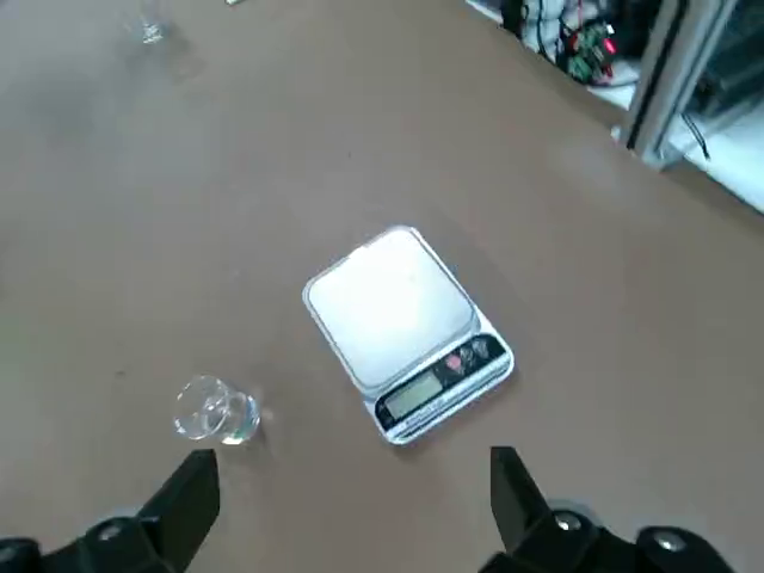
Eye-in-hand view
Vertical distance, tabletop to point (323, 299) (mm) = 37
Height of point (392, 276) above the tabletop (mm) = 37
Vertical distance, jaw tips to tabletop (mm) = 302
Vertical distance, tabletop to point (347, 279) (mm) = 38
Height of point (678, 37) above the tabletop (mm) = 155
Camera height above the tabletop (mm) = 461
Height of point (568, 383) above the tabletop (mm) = 0
